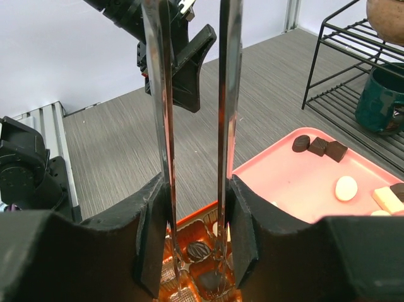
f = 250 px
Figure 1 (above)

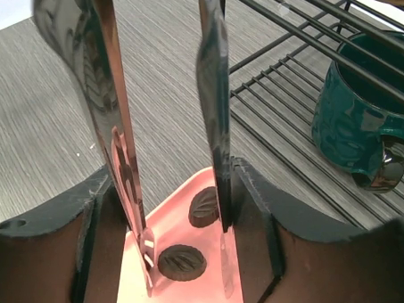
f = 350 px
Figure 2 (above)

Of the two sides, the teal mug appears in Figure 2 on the right.
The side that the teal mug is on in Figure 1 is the right.
